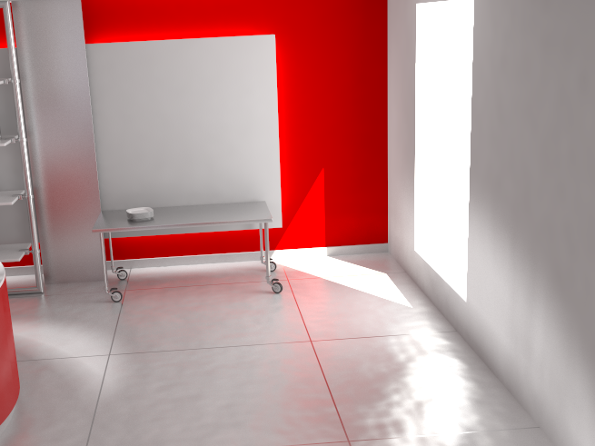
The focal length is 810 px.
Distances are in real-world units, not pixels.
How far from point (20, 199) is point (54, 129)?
2.32ft

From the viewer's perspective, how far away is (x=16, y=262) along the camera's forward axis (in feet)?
25.6

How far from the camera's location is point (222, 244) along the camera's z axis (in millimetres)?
8040

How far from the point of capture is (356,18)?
768cm

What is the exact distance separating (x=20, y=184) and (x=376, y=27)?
3.65 m

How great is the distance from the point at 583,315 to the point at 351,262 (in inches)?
156

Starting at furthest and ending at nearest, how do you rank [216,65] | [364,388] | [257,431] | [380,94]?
[380,94], [216,65], [364,388], [257,431]

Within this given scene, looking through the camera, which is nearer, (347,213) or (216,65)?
(216,65)

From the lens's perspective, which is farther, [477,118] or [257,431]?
[477,118]

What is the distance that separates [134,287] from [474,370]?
3.31 metres

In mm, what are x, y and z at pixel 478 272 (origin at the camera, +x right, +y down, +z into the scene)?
(1230, 343, 5598)

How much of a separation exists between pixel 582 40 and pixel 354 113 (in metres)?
4.03

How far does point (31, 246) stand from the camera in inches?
307

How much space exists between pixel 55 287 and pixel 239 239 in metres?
1.85

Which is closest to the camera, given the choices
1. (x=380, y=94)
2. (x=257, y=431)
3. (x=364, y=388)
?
(x=257, y=431)

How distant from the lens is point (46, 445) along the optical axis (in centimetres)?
458

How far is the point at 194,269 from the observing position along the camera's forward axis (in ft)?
25.8

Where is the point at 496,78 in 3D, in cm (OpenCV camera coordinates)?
(122, -89, 507)

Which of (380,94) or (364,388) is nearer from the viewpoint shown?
(364,388)

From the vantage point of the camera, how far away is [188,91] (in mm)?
7343

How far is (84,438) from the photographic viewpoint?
465cm

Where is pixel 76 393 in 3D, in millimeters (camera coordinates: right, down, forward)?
(-1462, 1132, 5230)

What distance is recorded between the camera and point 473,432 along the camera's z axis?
465cm
